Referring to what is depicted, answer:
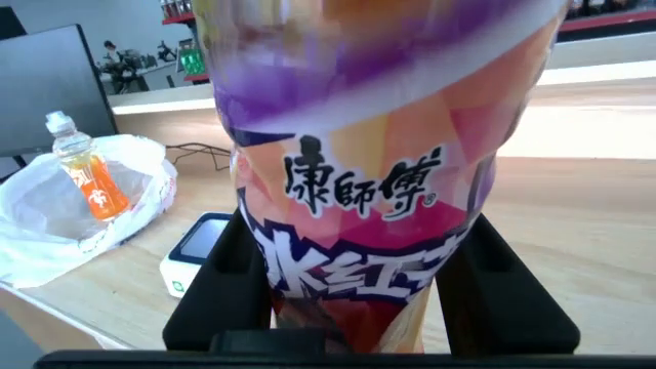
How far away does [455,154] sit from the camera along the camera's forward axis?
0.061 metres

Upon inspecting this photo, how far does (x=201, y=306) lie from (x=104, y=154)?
799mm

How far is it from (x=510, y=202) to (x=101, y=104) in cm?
97.5

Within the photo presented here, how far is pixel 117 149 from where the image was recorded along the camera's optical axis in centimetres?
73.6

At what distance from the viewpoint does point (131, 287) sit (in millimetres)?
526

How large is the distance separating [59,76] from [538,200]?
1.142m

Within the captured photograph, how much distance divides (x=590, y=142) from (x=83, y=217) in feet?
3.224

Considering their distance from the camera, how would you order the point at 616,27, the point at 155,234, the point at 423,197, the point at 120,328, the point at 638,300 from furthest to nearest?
the point at 616,27 > the point at 155,234 > the point at 120,328 > the point at 638,300 > the point at 423,197

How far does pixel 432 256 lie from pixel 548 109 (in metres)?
0.540

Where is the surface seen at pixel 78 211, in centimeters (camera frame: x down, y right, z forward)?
(6.5, -57.1, 76.4)

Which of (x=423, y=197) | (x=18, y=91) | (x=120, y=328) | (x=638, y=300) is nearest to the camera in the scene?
(x=423, y=197)

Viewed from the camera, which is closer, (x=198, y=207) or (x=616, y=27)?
(x=198, y=207)

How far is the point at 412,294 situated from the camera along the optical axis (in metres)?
0.083

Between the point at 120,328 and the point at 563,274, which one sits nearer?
the point at 563,274

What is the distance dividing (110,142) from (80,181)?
106 millimetres

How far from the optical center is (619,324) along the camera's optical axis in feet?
1.027

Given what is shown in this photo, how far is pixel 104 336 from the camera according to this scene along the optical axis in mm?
455

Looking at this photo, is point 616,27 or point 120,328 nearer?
point 120,328

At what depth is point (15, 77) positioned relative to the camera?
0.946 meters

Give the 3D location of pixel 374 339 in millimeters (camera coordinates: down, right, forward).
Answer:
(41, 12, 89)

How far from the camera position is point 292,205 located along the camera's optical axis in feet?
0.217

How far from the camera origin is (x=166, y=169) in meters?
0.708

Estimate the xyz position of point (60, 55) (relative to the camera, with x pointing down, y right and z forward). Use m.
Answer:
(-0.331, -0.695, 0.870)
